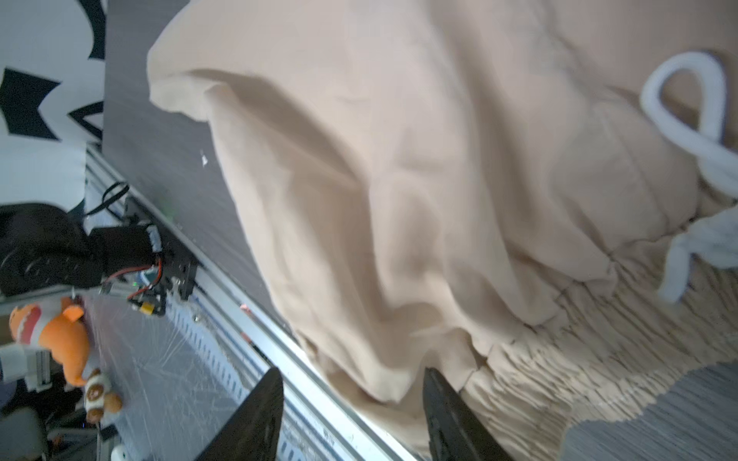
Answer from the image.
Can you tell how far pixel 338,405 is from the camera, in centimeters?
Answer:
23.1
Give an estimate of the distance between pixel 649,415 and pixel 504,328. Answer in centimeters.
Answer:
7.6
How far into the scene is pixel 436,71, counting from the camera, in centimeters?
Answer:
13.1
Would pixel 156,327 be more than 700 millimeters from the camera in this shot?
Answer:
No
